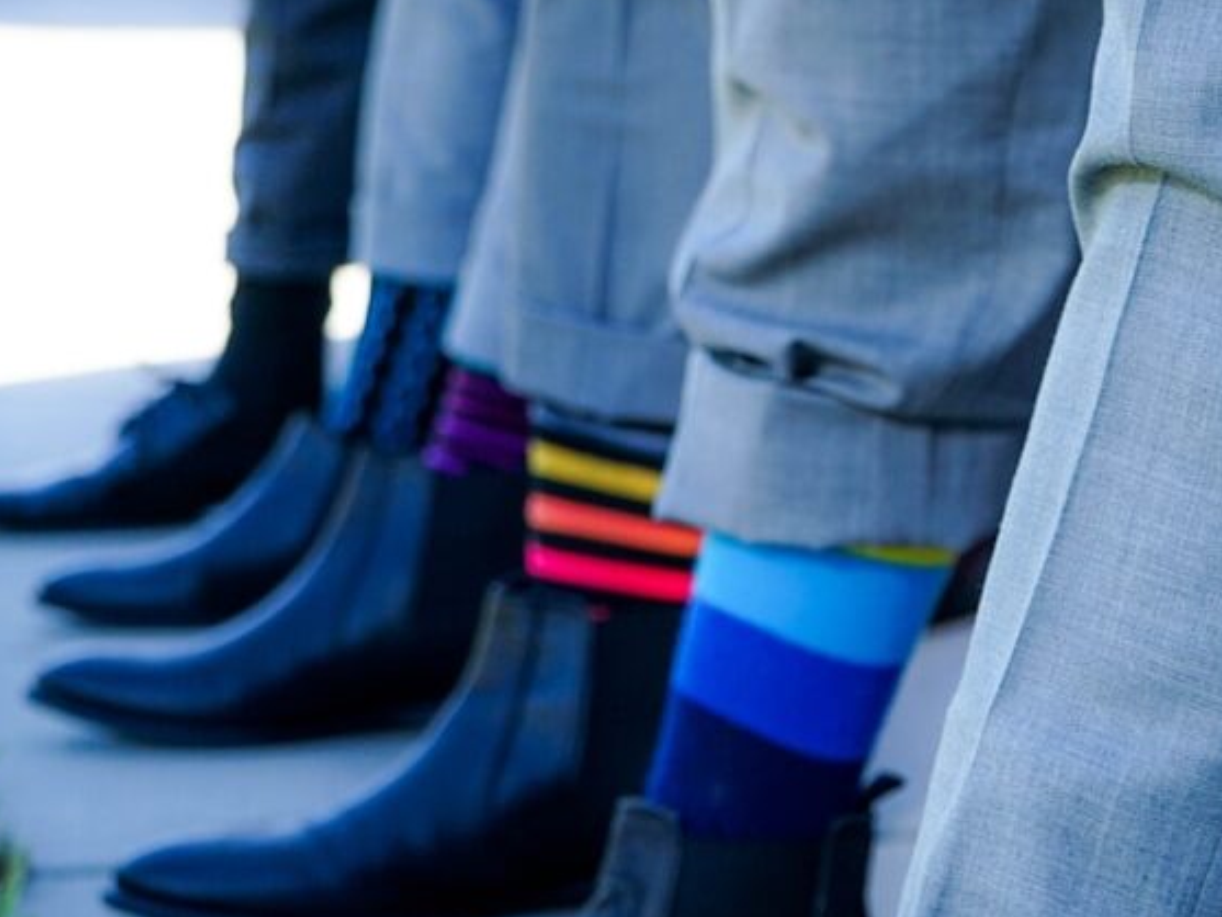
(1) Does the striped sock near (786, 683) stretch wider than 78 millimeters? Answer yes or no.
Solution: Yes.
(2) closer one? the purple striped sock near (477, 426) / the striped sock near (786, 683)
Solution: striped sock
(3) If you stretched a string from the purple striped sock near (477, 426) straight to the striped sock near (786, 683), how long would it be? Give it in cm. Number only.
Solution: 67.3
